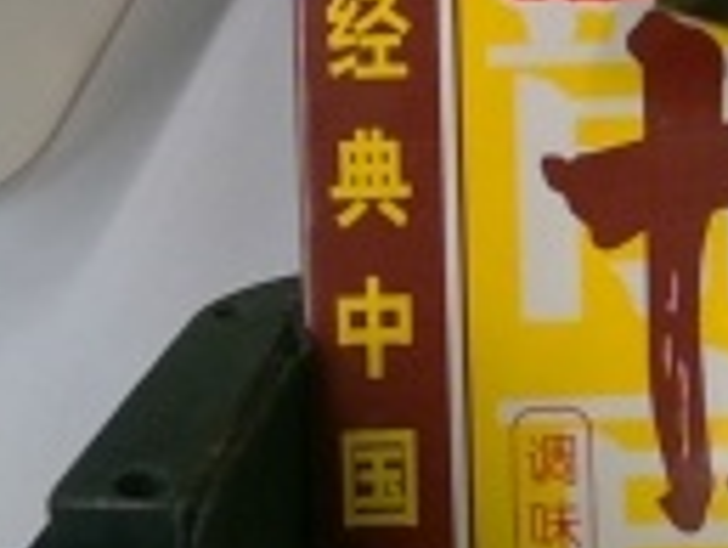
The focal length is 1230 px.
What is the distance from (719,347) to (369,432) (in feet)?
0.079

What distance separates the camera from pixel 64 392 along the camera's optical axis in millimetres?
216

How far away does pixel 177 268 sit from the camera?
0.213m

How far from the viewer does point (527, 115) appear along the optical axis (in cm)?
8.3

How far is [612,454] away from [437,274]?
0.055 ft

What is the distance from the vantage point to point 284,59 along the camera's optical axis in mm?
215

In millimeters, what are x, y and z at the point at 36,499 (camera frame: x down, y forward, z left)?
(37, 212, 53)

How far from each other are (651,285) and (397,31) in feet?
0.080

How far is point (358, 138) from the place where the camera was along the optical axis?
0.278ft

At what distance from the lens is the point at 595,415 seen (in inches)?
3.17

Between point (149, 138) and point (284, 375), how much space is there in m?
0.147

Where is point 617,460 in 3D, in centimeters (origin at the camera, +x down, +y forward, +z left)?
(1.2, 8.0, -1.7)

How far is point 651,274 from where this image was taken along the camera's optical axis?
80 millimetres

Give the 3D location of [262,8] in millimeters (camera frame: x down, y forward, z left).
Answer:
(-46, 220, 17)

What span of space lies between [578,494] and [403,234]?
0.021 m

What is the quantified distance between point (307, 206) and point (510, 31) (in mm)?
18

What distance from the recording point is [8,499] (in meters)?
0.215

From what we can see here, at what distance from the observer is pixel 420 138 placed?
0.084m
